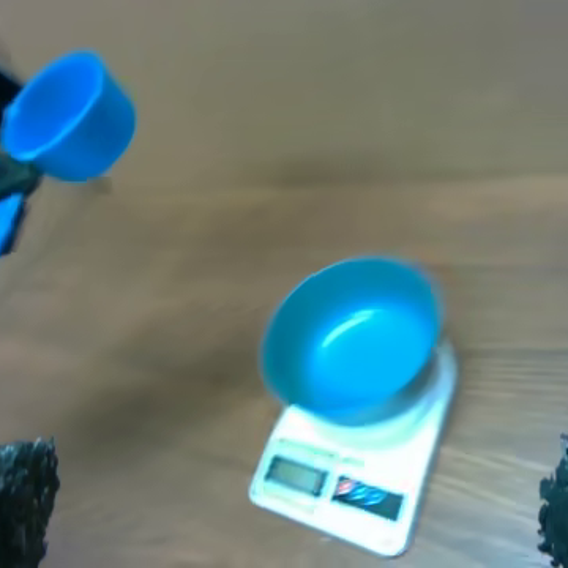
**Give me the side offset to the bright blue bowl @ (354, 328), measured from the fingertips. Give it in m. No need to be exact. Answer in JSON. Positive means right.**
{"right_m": 0.04}

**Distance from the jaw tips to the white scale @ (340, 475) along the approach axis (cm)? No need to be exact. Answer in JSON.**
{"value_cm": 27}

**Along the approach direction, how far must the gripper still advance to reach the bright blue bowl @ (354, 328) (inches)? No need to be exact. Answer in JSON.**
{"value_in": 16}

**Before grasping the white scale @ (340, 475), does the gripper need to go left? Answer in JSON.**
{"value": false}

